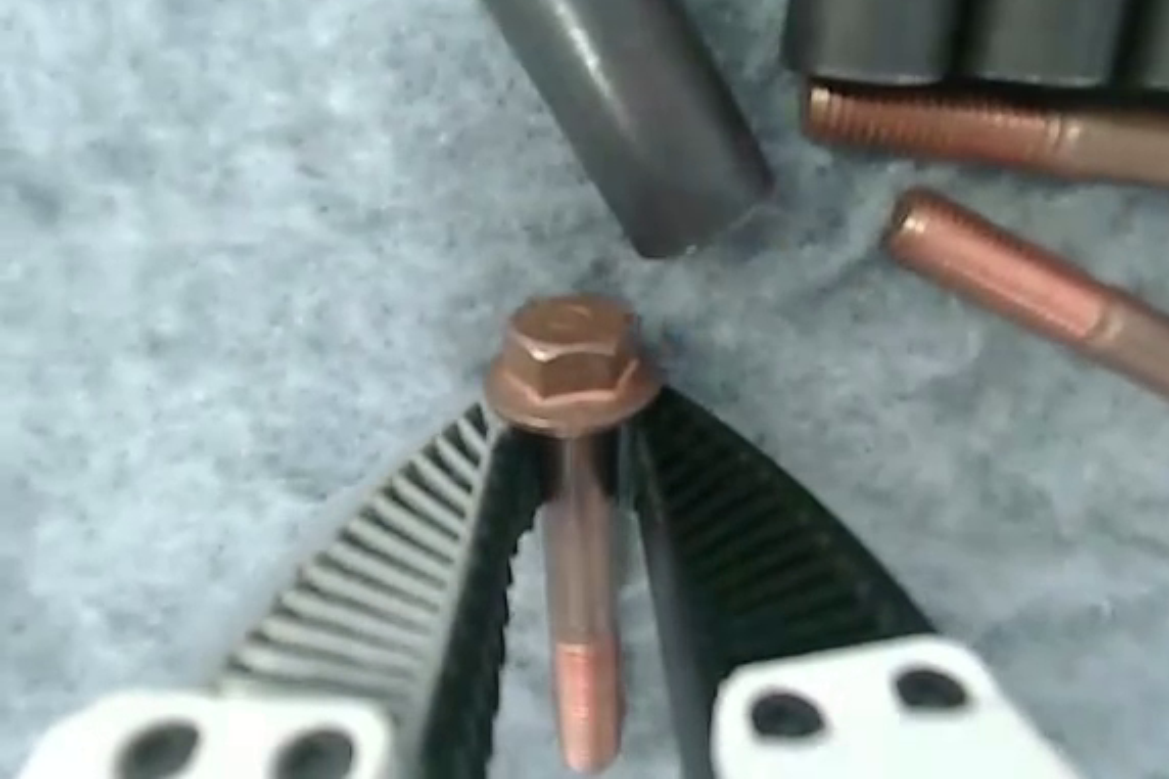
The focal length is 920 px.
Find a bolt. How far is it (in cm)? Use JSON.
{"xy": [581, 593], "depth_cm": 12.2}
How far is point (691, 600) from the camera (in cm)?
8.9
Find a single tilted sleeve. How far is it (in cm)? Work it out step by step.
Pixel: (624, 76)
Opposite edges: (562, 129), (703, 45)
Size in the image = √((703 - 562)² + (129 - 45)²) = 164 px
Actual size ≈ 1.7 cm
Distance = focal length · actual size / size in the image = 920 · 1.7 / 164 = 9.5 cm
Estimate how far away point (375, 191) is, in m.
0.114
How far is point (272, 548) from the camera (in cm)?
13.6
